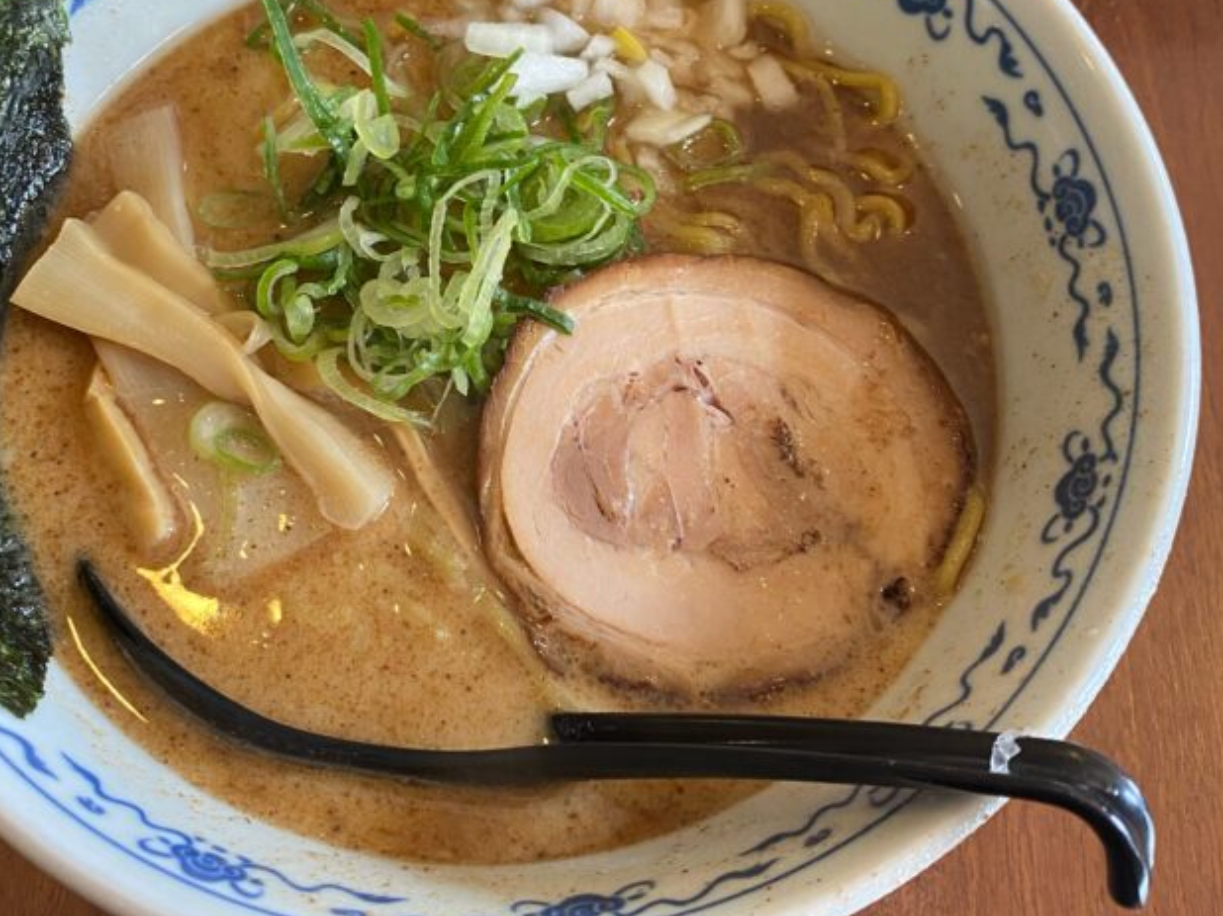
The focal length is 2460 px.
the chashu pork slice near 717,473 real width:
0.07m
the chashu pork slice near 717,473 camera depth:
0.41m
farther from lens, the white ceramic bowl near 976,127 or the black soup spoon near 701,754:
The white ceramic bowl
